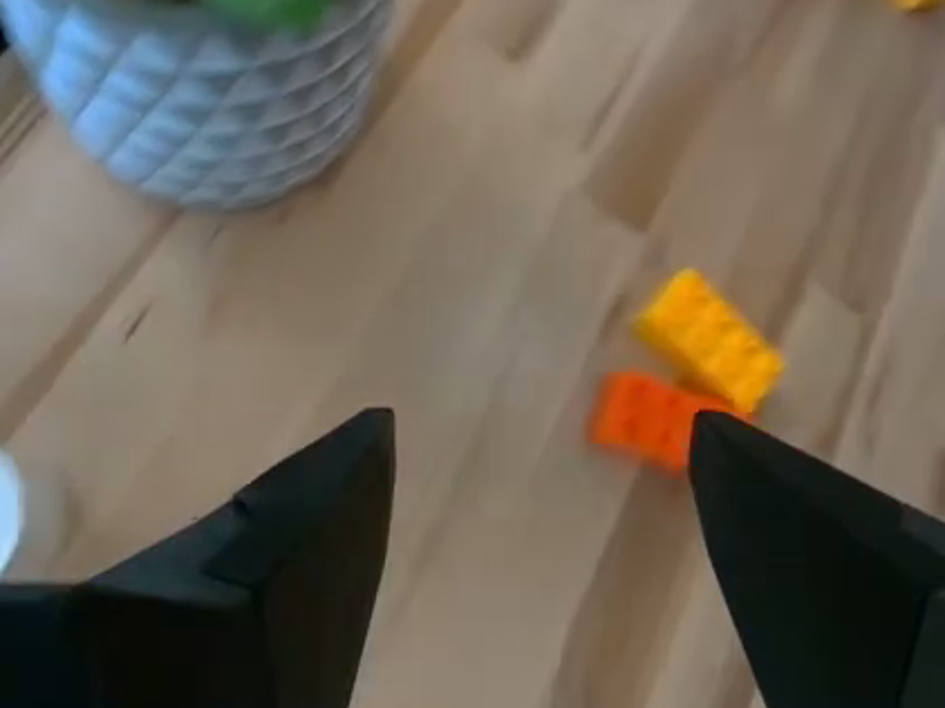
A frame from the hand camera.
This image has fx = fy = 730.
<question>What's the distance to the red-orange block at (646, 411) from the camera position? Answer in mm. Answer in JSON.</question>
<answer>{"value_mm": 305}</answer>
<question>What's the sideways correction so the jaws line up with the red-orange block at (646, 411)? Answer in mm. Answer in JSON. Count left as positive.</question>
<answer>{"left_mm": -55}</answer>
